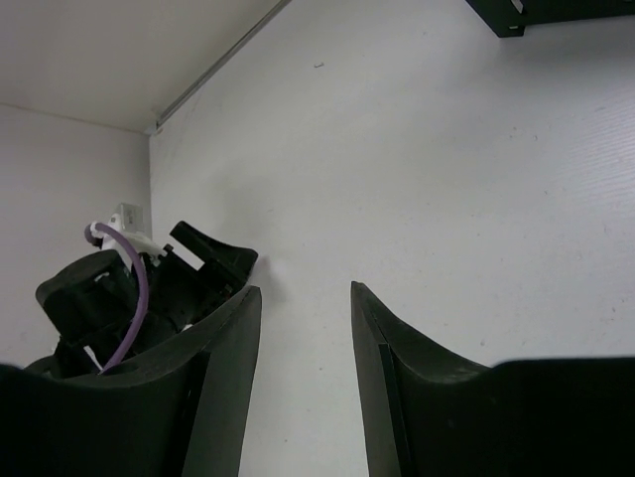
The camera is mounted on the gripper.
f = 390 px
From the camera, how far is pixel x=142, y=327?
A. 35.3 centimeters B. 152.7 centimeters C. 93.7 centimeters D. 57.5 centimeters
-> A.
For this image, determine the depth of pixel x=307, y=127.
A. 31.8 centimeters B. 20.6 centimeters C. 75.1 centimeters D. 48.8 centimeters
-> D.
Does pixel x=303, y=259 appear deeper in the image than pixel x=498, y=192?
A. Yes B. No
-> A.
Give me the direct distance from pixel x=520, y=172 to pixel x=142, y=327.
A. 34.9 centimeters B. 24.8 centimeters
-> A.
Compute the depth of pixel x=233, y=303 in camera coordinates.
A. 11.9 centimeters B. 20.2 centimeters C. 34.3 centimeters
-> A.
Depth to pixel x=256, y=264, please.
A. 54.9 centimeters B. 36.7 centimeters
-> A.
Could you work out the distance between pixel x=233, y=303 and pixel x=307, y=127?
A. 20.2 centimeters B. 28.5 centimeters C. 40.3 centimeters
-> C.
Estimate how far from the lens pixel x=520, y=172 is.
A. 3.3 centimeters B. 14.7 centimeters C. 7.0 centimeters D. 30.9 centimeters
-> D.
